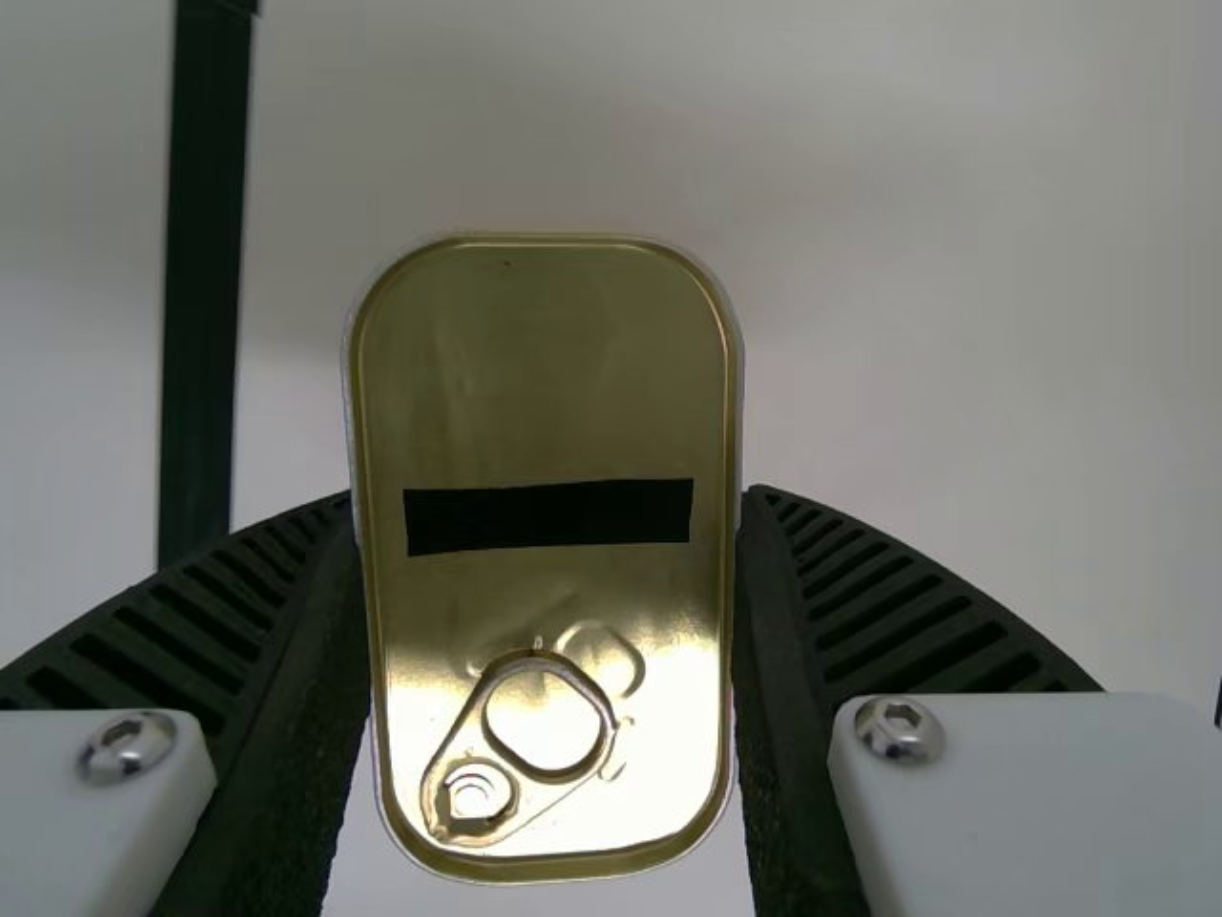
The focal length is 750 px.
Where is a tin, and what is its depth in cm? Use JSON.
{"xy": [541, 381], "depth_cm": 10.5}
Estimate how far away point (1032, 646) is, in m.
0.079
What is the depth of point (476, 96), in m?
0.190
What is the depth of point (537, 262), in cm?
10.2
